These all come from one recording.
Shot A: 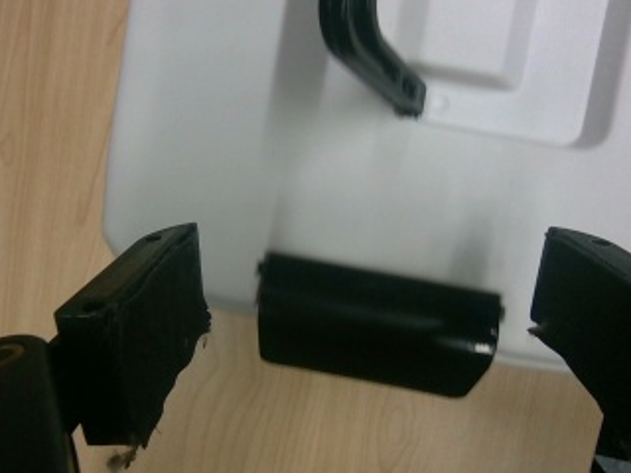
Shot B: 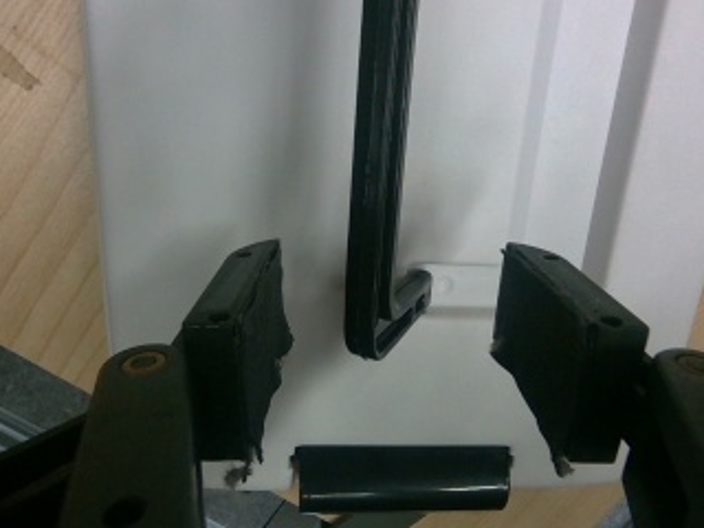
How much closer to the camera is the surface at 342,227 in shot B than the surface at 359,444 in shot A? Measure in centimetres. 14.1cm
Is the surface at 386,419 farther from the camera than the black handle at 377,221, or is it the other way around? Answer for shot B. the surface at 386,419
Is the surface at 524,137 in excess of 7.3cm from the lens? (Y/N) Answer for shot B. Y
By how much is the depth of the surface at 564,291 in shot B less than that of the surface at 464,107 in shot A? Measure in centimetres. 4.4cm
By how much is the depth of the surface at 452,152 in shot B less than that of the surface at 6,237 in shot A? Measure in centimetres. 15.8cm
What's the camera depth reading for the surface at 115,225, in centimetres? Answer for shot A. 13.2cm
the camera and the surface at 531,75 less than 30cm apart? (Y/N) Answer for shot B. Y
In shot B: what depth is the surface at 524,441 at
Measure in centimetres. 15.4cm
